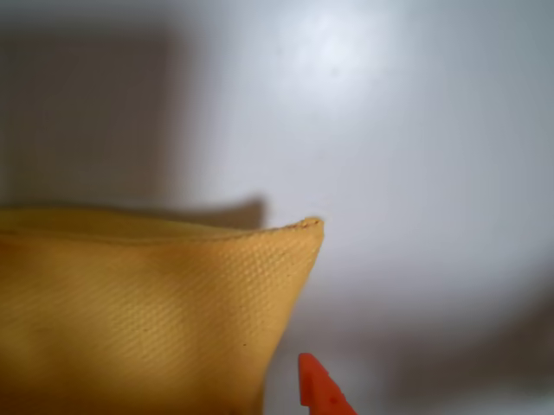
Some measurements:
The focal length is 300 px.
Hey, which is nearer the camera, the surface at column 295, row 103 or the surface at column 484, row 317? Use a full sentence.
Answer:
Comparing the surface at column 295, row 103 and the surface at column 484, row 317, the smaller distance from the camera belongs to the surface at column 295, row 103.
Which of the surface at column 243, row 23 and the surface at column 220, row 200 is at the greater distance from the camera? Use a full sentence.
Answer:
Of the surface at column 243, row 23 and the surface at column 220, row 200, the one sitting further away is the surface at column 220, row 200.
Does the surface at column 437, row 30 sit beyond the 5 centimetres mark from the camera? (Y/N)
Answer:
Y
How far is it from the surface at column 146, row 114 over to the surface at column 437, row 30? Use a full sentence.
Answer:
Taking depth into account, the surface at column 146, row 114 and the surface at column 437, row 30 are 9.0 centimetres apart.
depth from camera for the surface at column 74, row 207
Use a full sentence.
Answer:
Seen from the camera, the surface at column 74, row 207 lies at a depth of 9.4 centimetres.
